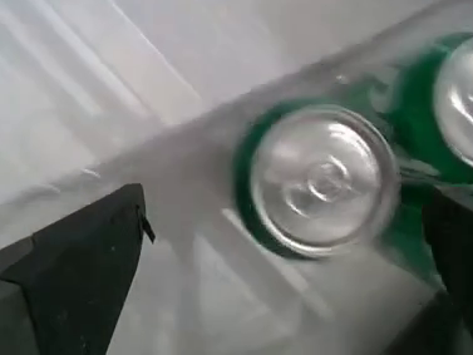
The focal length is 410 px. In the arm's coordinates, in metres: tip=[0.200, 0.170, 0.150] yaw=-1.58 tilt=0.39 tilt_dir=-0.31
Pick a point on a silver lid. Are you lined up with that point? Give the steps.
Silver lid: pixel (323, 174)
Where the gripper would land: (265, 183)
Offset right in the picture ≈ 0.021 m
Offset up in the picture ≈ 0.003 m
Picture right, in the arm's axes = (cos(yaw), sin(yaw)) = (cos(-1.58), sin(-1.58)) = (-0.009, -1.000)
Picture up, in the arm's axes = (-sin(yaw), cos(yaw)) = (1.000, -0.009)
Move = offset right · picture right + offset up · picture up = 0.021 · (-0.009, -1.000) + 0.003 · (1.000, -0.009) = (0.003, -0.021) m
Target = tip + move = (0.200, 0.170) + (0.003, -0.021) = (0.203, 0.149) m
Length of the move = √(0.003² + (-0.021)²) = 0.021 m
Lined up (within 0.02 m)? 0.021 ≥ 0.02, so no
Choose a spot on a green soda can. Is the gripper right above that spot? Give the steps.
Green soda can: pixel (468, 116)
Where the gripper would land: (265, 183)
Offset right in the picture ≈ 0.082 m
Offset up in the picture ≈ 0.025 m
Picture right, in the arm's axes = (cos(yaw), sin(yaw)) = (cos(-1.58), sin(-1.58)) = (-0.009, -1.000)
Picture up, in the arm's axes = (-sin(yaw), cos(yaw)) = (1.000, -0.009)
Move = offset right · picture right + offset up · picture up = 0.082 · (-0.009, -1.000) + 0.025 · (1.000, -0.009) = (0.024, -0.082) m
Target = tip + move = (0.200, 0.170) + (0.024, -0.082) = (0.224, 0.088) m
Length of the move = √(0.024² + (-0.082)²) = 0.085 m
Lined up (within 0.02 m)? 0.085 ≥ 0.02, so no
